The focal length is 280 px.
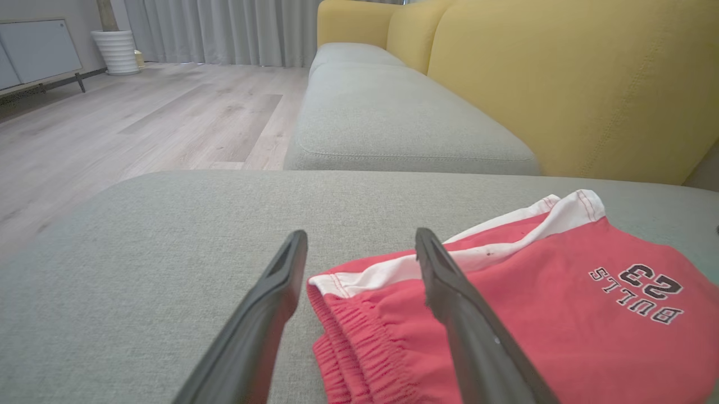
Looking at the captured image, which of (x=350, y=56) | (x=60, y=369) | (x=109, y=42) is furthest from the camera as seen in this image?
(x=109, y=42)

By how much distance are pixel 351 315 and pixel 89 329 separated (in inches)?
7.24

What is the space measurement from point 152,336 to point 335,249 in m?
0.143

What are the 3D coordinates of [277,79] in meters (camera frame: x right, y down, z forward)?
(-0.791, -1.300, 2.643)

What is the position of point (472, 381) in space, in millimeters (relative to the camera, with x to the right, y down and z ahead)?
(25, 38, 60)

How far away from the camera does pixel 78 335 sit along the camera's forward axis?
0.174m

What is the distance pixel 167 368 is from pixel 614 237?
1.254 ft

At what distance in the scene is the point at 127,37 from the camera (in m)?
2.434

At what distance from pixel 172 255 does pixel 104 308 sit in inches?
2.37

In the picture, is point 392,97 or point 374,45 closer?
point 392,97

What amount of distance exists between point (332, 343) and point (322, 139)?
470mm

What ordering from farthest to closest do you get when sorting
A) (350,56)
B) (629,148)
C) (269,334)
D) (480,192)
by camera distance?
(350,56) → (629,148) → (480,192) → (269,334)

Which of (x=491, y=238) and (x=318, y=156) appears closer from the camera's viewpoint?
(x=491, y=238)

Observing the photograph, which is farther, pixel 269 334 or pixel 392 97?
pixel 392 97

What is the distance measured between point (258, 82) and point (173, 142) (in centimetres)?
146.3

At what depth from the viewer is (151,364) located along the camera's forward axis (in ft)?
0.530

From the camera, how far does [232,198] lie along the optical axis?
317mm

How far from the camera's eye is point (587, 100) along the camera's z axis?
0.533 meters

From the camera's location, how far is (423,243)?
0.095m

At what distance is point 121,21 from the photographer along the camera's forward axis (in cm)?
271.5

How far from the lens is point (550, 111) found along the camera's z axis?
623 mm

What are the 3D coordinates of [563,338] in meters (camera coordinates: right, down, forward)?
(0.125, 0.077, 0.164)

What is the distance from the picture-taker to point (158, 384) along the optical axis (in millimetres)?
153
